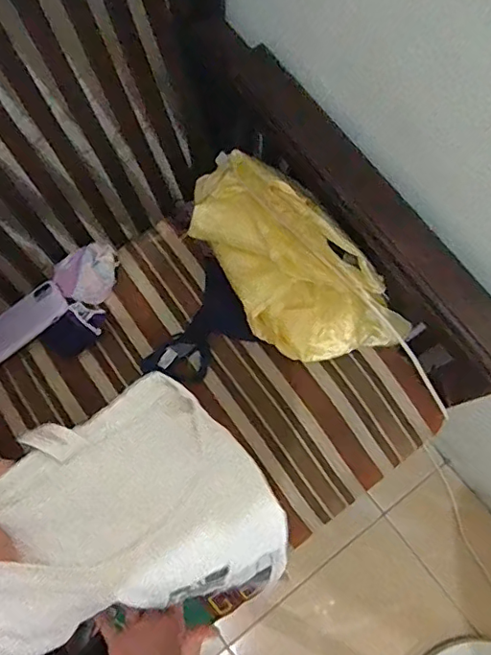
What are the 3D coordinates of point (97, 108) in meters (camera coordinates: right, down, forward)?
(-0.184, -0.271, 0.675)

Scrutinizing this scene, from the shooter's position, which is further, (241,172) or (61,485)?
(241,172)

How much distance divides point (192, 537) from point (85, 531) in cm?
6.9

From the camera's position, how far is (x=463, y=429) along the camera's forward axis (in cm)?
110.8

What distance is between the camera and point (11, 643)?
29.1 cm

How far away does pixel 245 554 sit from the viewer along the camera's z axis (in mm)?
370

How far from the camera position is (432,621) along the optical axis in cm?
102.5

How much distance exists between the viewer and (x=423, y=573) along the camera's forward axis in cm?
105.1

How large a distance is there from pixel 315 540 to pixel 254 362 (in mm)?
522

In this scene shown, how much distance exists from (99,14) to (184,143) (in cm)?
21.0

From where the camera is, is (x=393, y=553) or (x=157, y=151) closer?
(x=157, y=151)

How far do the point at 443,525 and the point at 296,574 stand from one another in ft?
1.02

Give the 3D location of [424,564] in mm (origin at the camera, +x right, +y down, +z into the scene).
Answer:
(356, 472, 1055)

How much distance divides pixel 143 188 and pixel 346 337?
1.175 ft

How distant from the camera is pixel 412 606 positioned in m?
1.04

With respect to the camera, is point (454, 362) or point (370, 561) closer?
point (454, 362)

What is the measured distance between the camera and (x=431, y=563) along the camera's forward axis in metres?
1.05

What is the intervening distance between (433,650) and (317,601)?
233 millimetres

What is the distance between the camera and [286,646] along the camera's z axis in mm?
1032

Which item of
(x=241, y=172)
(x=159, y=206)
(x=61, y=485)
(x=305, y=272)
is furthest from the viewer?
(x=159, y=206)

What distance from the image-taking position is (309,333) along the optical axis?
726 mm

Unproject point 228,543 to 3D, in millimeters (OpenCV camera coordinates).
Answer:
(-11, 145, 356)

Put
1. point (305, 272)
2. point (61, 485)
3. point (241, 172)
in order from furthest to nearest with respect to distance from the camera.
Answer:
1. point (241, 172)
2. point (305, 272)
3. point (61, 485)
